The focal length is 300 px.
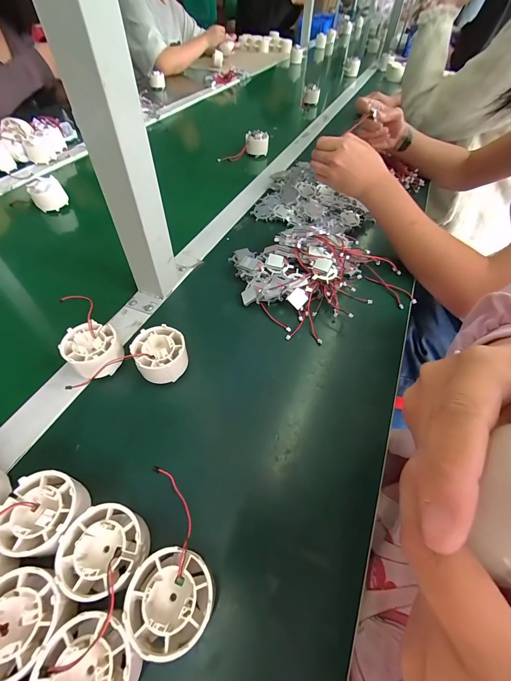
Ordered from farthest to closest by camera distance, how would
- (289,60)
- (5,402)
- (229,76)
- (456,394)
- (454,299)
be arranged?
(289,60) > (229,76) > (5,402) > (454,299) > (456,394)

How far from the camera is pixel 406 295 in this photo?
40.4 centimetres

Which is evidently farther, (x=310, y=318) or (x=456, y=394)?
(x=310, y=318)

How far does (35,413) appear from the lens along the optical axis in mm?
288

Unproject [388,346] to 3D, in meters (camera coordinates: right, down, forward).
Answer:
(0.159, 0.007, 0.355)

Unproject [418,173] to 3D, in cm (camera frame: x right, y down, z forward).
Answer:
(34.7, -35.6, 63.3)

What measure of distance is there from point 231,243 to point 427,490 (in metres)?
0.44

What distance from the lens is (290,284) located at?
37.9cm

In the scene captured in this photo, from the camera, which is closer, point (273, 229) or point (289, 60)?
point (273, 229)

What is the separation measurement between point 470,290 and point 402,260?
0.319 ft

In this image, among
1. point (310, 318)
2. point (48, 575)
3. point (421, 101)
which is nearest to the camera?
point (48, 575)

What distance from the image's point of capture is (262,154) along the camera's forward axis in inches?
28.04

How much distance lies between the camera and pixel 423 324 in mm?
595

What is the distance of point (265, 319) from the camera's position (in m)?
0.37

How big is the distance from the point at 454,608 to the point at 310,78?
2.91 m

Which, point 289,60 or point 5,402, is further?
point 289,60

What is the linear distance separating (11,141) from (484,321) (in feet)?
2.90

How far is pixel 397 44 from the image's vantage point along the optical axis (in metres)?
1.65

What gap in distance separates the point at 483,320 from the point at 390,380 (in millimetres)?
120

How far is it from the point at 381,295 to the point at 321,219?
0.576 feet

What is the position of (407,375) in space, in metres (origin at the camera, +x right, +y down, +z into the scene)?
(0.311, 0.072, 0.606)

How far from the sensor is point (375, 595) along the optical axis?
27.4 centimetres

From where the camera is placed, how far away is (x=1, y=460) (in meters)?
0.26
